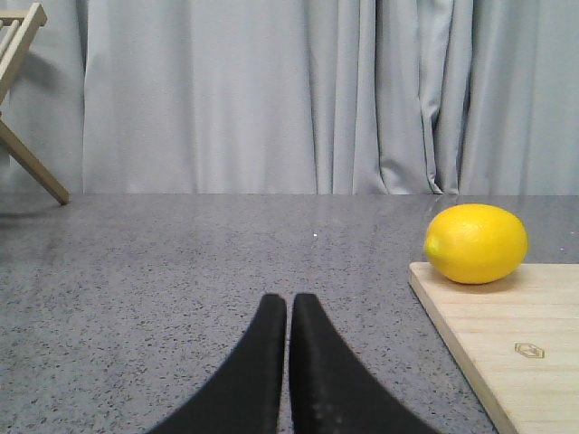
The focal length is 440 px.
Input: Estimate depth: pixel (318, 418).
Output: About 6.8 centimetres.
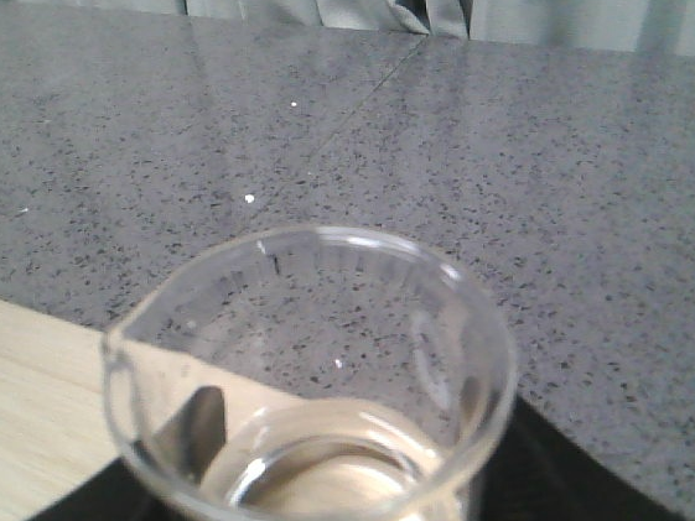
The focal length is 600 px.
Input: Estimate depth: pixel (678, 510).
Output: About 13.5 centimetres.
